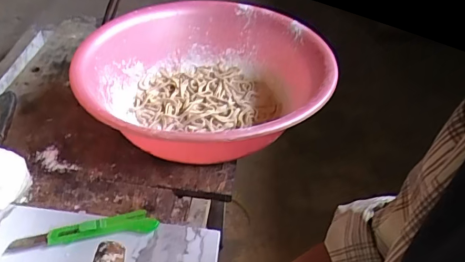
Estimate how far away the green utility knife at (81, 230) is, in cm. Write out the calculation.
Edge pixels: (11, 242), (158, 220)
Real size across the line of sight ~ 19.6 cm
Apparent size = sqrt((158 - 11)**2 + (242 - 220)**2) = 149 px
Focal length ~ 410 px
Distance = focal length * real size / apparent size = 410 * 19.6 / 149 = 53.9 cm
